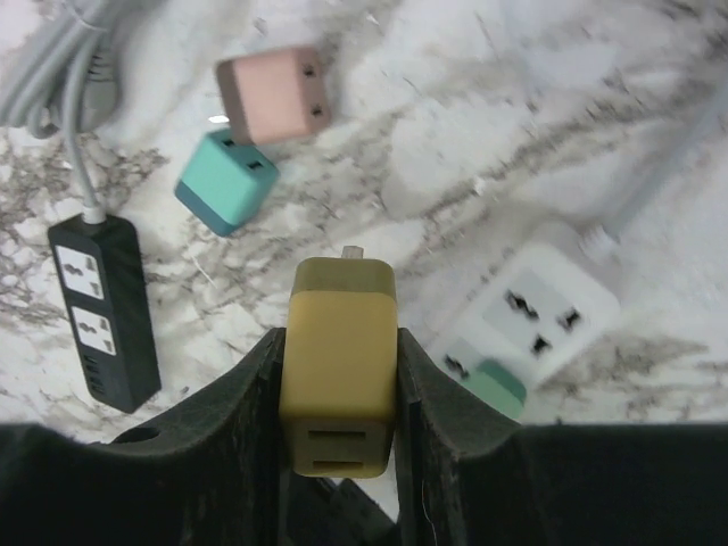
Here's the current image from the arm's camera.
Okay, so there's the yellow plug located at [341, 354]. Is the green plug located at [495, 388] closer to the camera than that, or farther?
Farther.

Move the green plug located at [495, 388], not the camera: which way, horizontally, gets it centred in the image?
Left.

The green plug located at [495, 388] is the destination. Which way should the yellow plug located at [341, 354] be pushed: left or right?
Right.

Would a 10 mm gap between the fingers be too small for the yellow plug located at [341, 354]? Answer yes or no.
Yes.

